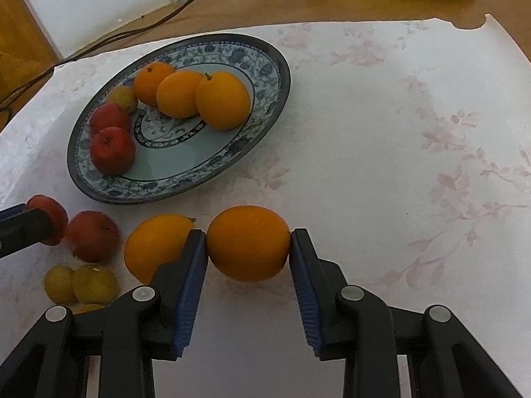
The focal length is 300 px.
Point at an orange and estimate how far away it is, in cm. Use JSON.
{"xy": [248, 238], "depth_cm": 10.7}
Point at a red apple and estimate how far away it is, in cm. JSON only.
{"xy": [108, 114], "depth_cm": 18.9}
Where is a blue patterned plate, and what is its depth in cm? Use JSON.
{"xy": [178, 153], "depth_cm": 18.7}
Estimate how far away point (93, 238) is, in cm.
14.1
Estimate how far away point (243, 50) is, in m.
0.23
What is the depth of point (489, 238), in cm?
10.6
